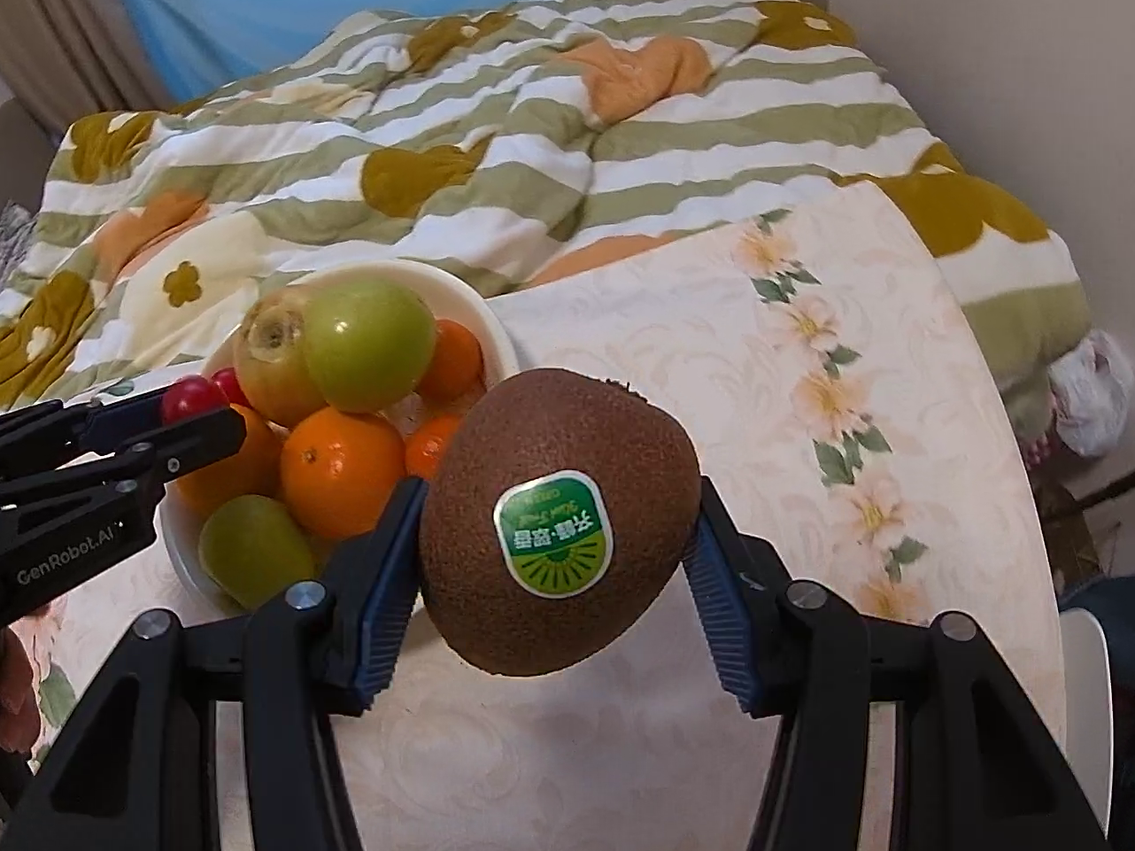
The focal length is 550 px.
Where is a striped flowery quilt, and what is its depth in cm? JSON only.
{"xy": [507, 137], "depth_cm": 60.5}
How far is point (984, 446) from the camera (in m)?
0.188
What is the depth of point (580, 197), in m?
0.598
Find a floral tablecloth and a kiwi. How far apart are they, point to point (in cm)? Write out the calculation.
Floral tablecloth: at (816, 367), depth ≈ 23.7 cm
Kiwi: at (559, 528), depth ≈ 8.4 cm
Offset across the image ≈ 12.6 cm
Depth offset = 23.7 − 8.4 = 15.3 cm
Total distance = √(offset across the image² + depth offset²) = √(12.6² + 15.3²) = 19.8 cm
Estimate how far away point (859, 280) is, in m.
0.258
